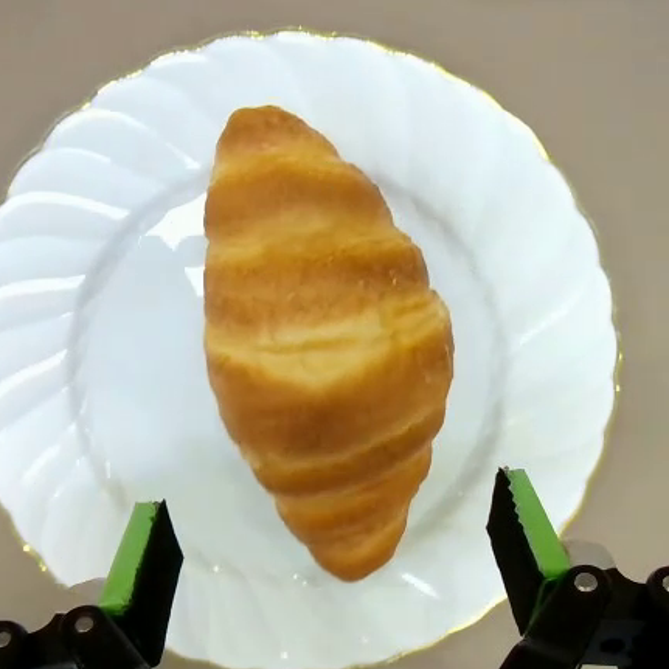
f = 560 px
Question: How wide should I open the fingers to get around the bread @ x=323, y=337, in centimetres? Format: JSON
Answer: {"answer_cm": 6.8}

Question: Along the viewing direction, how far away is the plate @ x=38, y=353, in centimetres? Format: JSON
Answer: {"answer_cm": 17.9}

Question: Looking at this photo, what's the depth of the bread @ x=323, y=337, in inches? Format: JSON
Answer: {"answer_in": 5.4}

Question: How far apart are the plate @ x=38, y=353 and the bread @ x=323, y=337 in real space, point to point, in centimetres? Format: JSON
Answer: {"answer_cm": 10.2}

